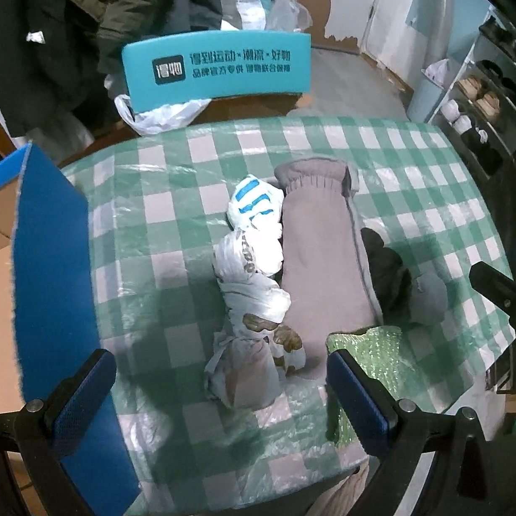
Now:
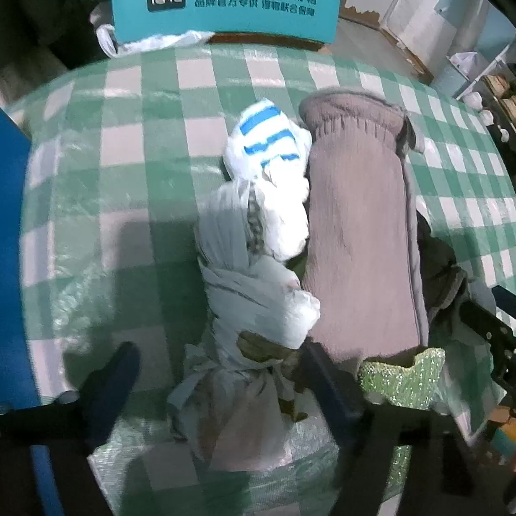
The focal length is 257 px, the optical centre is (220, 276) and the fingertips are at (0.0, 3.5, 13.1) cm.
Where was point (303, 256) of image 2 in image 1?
[281, 271]
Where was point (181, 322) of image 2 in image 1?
[209, 319]
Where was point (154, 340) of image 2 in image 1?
[191, 332]
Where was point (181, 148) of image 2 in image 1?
[199, 208]
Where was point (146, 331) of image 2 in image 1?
[186, 327]
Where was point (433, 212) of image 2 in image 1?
[391, 228]
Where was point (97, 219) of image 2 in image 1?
[150, 258]
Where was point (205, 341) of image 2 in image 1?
[225, 326]
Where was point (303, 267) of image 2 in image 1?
[280, 277]
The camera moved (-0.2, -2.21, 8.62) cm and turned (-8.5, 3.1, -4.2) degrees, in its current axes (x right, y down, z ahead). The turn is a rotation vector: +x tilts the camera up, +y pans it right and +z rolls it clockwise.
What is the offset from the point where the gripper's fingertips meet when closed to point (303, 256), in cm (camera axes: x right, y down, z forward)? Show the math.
Match in image 1: (281, 271)
Lens distortion: small
With the camera's turn undone = (281, 271) rotated by (8.5, -3.1, 4.2) degrees = (269, 237)
Shift in x = 269 - 303 = -34 px
Pixels from centre = 269 - 220 = 49 px
Depth = (focal length * move right - pixels from centre * move ahead) / shift = (257 * (-0.2) - 49 * 8.62) / (-34) = (-51.4 - 422.38) / (-34) = -473.78 / (-34) = 13.9 cm
Right of the camera ≈ 4.7 cm
Down from the camera ≈ -1.1 cm
From the fingertips = (right, down, depth) - fingertips = (4.7, -1.1, 13.9) - (0.0, 3.5, 13.1) = (4.7, -4.6, 0.8) cm
Would closing now pinch that exact spot? no
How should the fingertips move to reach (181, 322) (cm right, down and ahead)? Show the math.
Match in image 1: (209, 319)
Lens distortion: small
With the camera's turn undone = (209, 319) rotated by (8.5, -3.1, 4.2) degrees = (194, 279)
Shift in y = 279 - 322 = -43 px
Pixels from centre = 279 - 276 = 3 px
Depth = (focal length * move down - pixels from centre * move ahead) / shift = (257 * (-2.21) - 3 * 8.62) / (-43) = (-567.97 - 25.86) / (-43) = -593.83 / (-43) = 13.8 cm
Right of the camera = (x - centre x) * depth / focal length = (181 - 220) * 13.8 / 257 = -2.1 cm
Down from the camera = (y - centre y) * depth / focal length = (322 - 276) * 13.8 / 257 = 2.5 cm
From the fingertips = (right, down, depth) - fingertips = (-2.1, 2.5, 13.8) - (0.0, 3.5, 13.1) = (-2.1, -1.0, 0.7) cm
Would closing now pinch that exact spot? maybe
